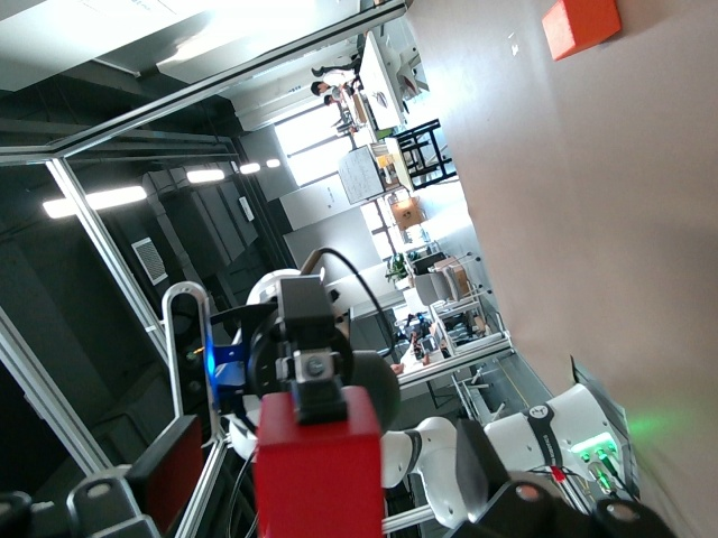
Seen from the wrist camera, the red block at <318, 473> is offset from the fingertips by 0.2in left.
